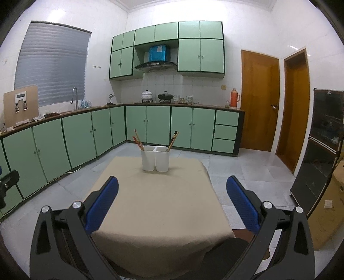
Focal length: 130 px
the spot at (198, 190) depth (metres) = 0.6
the spot at (255, 82) or the white two-compartment utensil holder @ (156, 159) in front = white two-compartment utensil holder @ (156, 159)
the spot at (244, 50) observed depth (metres) = 1.9
viewer distance to the spot at (184, 91) (metres) = 2.5
measured depth of the spot at (167, 132) (metres) = 2.3
real distance the beige cloth @ (159, 200) to the spot at (198, 190) (metres) = 0.2
